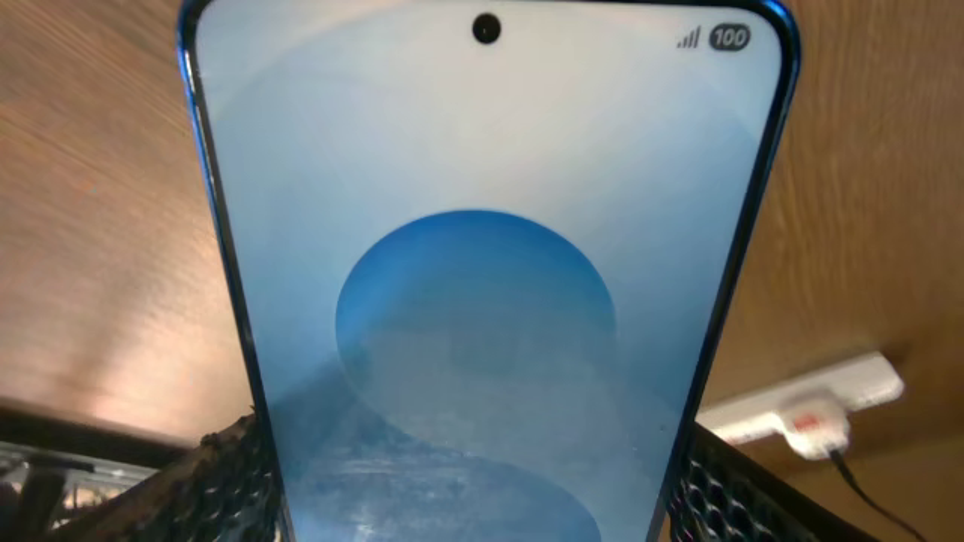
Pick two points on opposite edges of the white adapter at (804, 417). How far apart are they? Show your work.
Real size ≈ 7.3 cm
Endpoints: (792, 380), (818, 458)
Apparent size = √((818 − 792)² + (458 − 380)²) = 82 px
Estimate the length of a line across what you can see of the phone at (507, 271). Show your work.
Real size ≈ 7.5 cm
Endpoints: (226, 271), (737, 271)
Apparent size = 737 − 226 = 511 px
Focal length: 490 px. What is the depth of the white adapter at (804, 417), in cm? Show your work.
Distance = focal length × real size / apparent size = 490 × 7.3 / 82 = 43.6 cm
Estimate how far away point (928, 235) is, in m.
0.306
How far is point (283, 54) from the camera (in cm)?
6.1
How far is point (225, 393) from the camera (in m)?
0.354
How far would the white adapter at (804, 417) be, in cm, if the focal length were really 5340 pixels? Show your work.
Distance = focal length × real size / apparent size = 5340 × 7.3 / 82 = 475.4 cm
